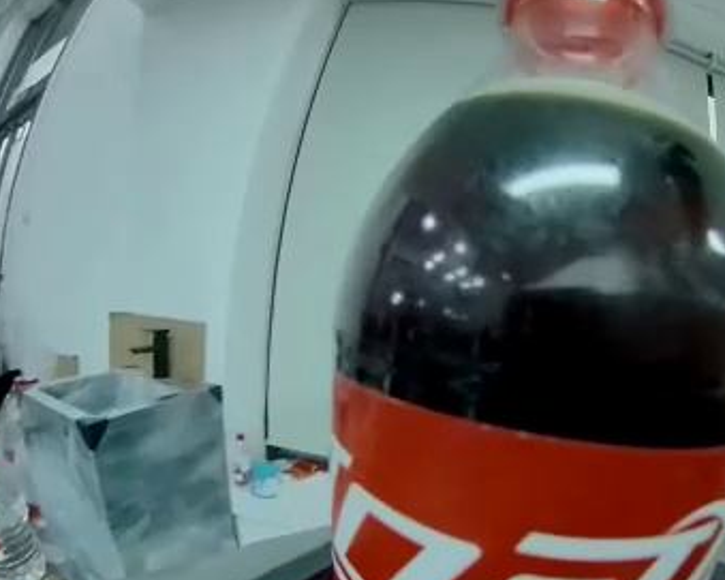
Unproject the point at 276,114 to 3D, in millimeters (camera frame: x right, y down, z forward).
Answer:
(-333, -628, 1206)

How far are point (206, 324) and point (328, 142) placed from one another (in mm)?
781

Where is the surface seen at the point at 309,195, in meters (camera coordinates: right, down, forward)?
(-0.207, -0.352, 1.297)

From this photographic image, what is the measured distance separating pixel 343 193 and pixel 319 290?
0.360 m

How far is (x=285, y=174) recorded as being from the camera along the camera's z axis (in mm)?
1302

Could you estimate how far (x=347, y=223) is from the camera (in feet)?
4.056

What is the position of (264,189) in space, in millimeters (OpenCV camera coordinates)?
(-354, -354, 1219)

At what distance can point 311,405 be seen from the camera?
1.228m

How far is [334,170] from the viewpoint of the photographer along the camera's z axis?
127.5 cm

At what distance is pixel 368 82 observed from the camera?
4.187 feet

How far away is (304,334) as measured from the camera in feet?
4.111

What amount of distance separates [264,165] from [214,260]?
14.02 inches

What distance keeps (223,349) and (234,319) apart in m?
0.104

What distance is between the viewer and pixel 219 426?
1.063 meters

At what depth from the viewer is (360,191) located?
1233 millimetres

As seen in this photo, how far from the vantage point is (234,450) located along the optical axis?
1092mm

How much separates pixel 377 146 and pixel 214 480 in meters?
1.283

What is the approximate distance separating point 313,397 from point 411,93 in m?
1.205
